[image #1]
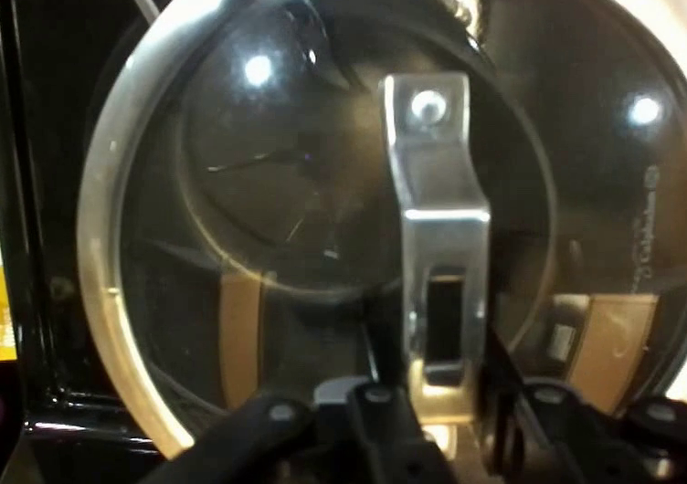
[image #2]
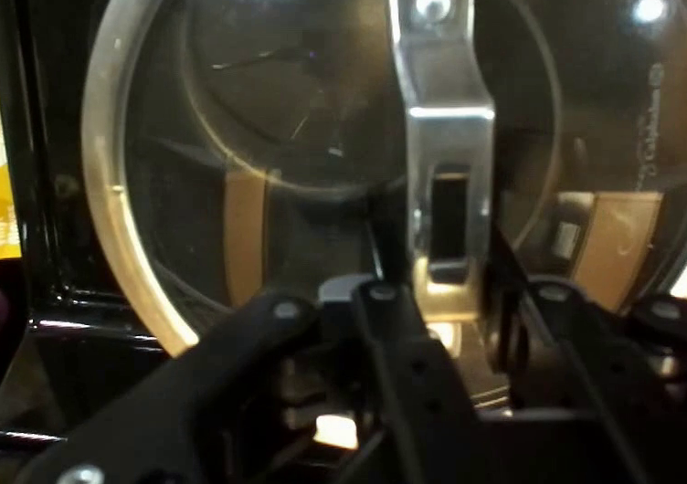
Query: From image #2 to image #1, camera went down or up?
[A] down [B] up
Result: [B]
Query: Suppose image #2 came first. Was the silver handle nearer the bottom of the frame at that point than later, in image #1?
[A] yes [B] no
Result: [B]
